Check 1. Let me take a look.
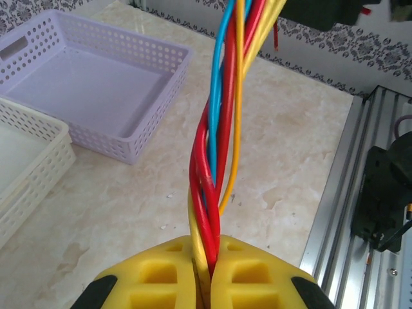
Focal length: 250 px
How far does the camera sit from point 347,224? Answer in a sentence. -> That's 40.1cm.
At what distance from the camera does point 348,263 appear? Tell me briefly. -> 36.7cm from the camera.
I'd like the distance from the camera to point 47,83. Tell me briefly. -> 51.8cm or so.
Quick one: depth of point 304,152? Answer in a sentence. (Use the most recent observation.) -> That's 47.6cm.
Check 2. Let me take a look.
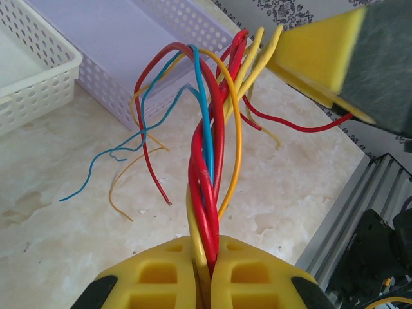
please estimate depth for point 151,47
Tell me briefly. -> About 47.6cm from the camera.
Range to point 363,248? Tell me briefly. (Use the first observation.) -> Estimated at 38.2cm.
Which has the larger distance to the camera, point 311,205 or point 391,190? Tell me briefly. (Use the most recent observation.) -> point 391,190
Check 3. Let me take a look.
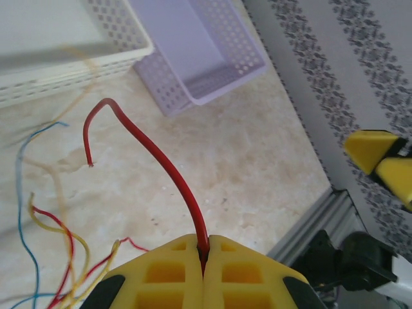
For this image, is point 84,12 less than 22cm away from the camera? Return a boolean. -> False
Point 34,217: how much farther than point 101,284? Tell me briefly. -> Approximately 21.7cm.
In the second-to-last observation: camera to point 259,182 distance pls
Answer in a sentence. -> It's roughly 41.7cm from the lens.
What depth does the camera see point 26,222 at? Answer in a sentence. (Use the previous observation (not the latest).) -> It's roughly 27.0cm from the lens.
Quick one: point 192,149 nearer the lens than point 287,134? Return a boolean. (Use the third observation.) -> True
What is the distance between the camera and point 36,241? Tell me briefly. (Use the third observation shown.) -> Roughly 27.1cm.
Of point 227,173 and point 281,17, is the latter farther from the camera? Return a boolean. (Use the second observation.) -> True
